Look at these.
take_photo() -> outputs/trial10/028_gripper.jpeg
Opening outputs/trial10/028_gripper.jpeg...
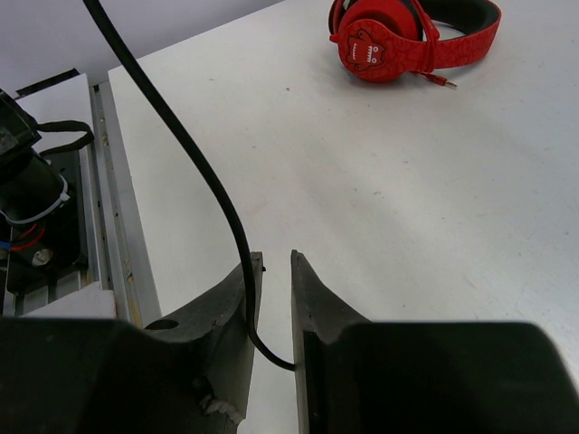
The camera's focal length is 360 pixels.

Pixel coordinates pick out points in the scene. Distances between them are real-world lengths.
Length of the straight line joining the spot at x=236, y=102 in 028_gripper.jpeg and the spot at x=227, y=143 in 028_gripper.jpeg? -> 0.076 meters.
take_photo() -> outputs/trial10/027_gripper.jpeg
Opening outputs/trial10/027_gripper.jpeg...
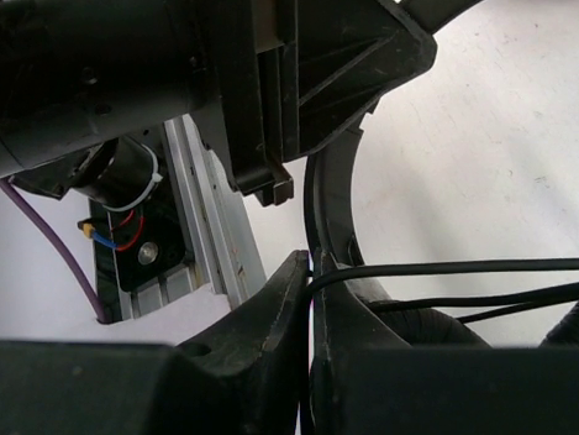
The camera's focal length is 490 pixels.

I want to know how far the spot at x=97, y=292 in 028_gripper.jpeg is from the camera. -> 0.301 meters.
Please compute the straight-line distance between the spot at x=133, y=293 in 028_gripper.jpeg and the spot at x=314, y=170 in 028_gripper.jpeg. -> 0.196 meters.
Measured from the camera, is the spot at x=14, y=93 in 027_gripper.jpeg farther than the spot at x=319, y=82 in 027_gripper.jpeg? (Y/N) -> N.
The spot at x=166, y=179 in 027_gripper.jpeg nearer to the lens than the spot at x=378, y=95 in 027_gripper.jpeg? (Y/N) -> N.
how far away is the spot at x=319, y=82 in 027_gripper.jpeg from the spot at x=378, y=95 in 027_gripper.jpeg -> 0.038 meters.
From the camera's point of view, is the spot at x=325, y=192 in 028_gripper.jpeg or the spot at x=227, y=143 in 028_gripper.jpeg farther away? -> The spot at x=227, y=143 in 028_gripper.jpeg.
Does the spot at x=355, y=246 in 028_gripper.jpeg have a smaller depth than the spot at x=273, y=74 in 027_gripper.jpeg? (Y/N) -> N.
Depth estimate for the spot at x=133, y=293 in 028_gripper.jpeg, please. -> 0.301 meters.
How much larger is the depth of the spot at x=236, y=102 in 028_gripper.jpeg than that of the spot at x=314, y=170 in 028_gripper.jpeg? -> 0.097 meters.
